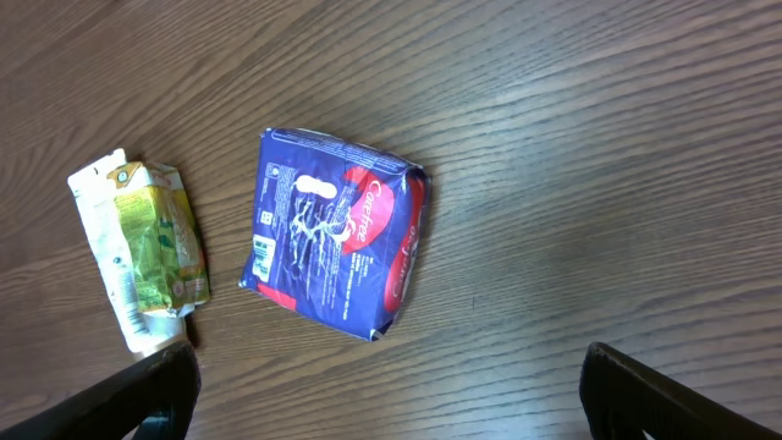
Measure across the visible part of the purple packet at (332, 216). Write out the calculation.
Actual span ~ 12.6 cm
Opposite edges: (304, 315), (353, 144)
Apparent span = sqrt((353 - 304)**2 + (315 - 144)**2) = 178 px
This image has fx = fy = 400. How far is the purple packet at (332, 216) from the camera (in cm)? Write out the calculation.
Distance = focal length * actual span / apparent span = 400 * 12.6 / 178 = 28.3 cm
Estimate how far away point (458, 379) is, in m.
0.313
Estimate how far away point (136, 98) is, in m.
0.391
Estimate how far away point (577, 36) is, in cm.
25.9
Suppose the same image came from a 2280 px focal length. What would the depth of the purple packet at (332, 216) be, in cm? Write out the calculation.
Distance = focal length * actual span / apparent span = 2280 * 12.6 / 178 = 161.4 cm
